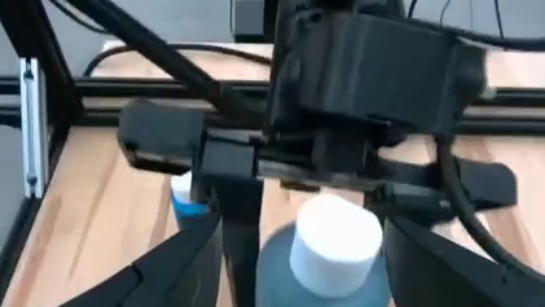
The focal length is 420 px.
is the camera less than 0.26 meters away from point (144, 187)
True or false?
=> False.
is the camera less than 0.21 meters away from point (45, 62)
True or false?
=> False.
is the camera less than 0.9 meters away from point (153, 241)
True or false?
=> True.
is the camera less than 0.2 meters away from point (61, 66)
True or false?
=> False.
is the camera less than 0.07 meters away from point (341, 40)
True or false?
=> False.
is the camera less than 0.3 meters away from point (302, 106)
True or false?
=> True.
